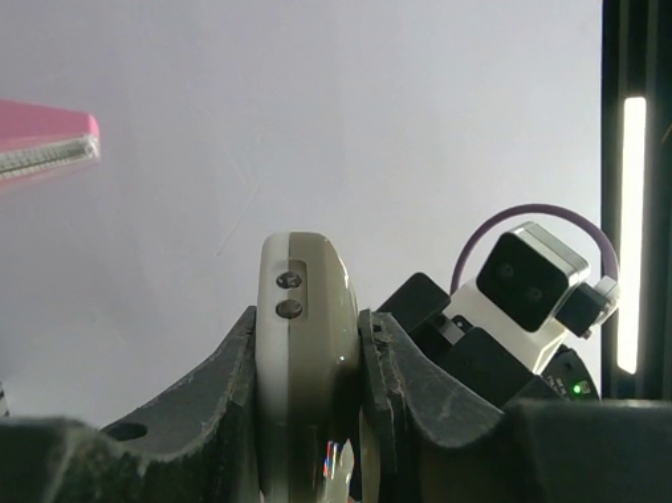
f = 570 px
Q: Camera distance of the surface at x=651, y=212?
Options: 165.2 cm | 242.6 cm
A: 242.6 cm
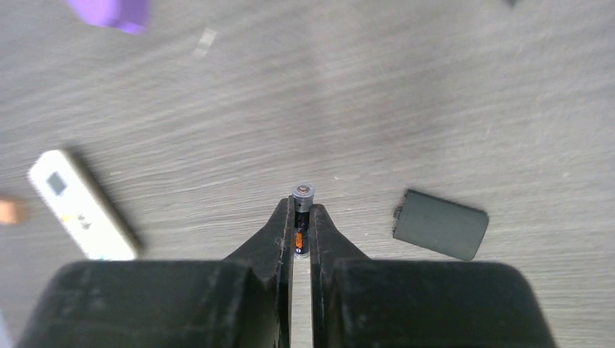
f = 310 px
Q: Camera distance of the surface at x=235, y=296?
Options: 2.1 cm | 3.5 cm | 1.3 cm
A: 3.5 cm
